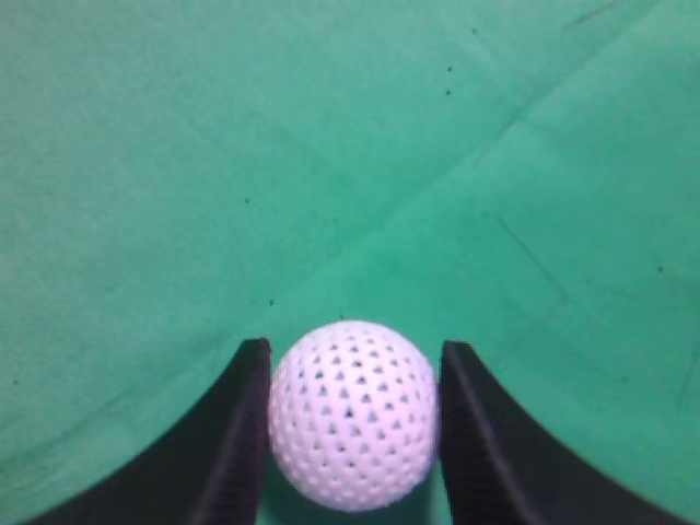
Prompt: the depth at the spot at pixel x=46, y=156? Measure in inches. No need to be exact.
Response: roughly 6 inches

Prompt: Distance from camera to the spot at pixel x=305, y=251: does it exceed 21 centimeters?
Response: no

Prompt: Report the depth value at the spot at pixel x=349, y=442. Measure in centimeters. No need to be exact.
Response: roughly 10 centimeters

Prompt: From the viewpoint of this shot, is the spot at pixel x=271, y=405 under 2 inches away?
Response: no

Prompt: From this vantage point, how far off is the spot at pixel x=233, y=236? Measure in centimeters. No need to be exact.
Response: roughly 15 centimeters

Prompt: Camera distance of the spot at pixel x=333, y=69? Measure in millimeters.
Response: roughly 149 millimeters

